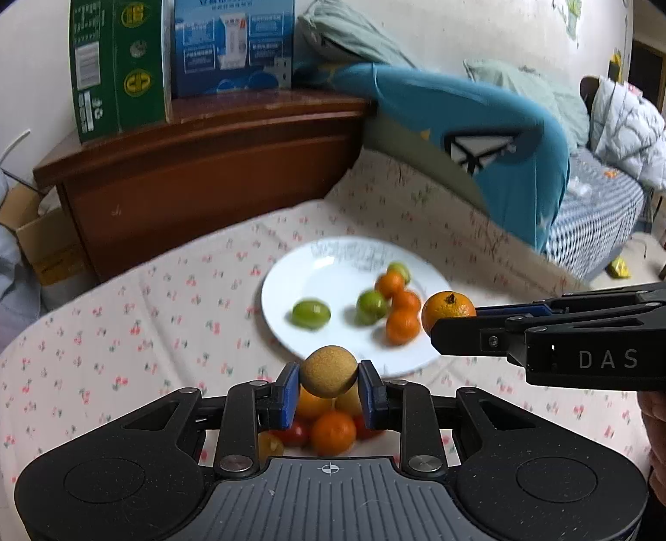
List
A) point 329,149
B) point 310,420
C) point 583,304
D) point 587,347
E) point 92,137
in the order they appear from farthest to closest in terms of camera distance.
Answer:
1. point 329,149
2. point 92,137
3. point 310,420
4. point 583,304
5. point 587,347

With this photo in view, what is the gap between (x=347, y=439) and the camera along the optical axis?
20.2cm

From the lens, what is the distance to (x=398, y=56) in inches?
19.65

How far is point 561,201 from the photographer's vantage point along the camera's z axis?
300 millimetres

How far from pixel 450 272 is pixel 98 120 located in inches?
18.60

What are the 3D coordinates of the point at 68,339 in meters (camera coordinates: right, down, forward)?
(-0.292, 0.070, 0.260)

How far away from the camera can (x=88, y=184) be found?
305 mm

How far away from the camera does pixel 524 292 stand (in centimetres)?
34.7

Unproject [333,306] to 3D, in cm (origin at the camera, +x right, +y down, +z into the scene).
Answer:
(0.1, 3.6, 32.9)

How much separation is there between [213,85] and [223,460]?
2.166 ft

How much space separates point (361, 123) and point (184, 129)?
0.28 meters

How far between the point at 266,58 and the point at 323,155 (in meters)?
0.26

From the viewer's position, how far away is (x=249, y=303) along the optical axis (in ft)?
1.08

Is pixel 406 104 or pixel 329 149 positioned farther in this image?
pixel 329 149

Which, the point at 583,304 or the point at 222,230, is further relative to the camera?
the point at 222,230

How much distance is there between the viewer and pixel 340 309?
326 millimetres

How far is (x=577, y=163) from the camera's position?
0.87 m
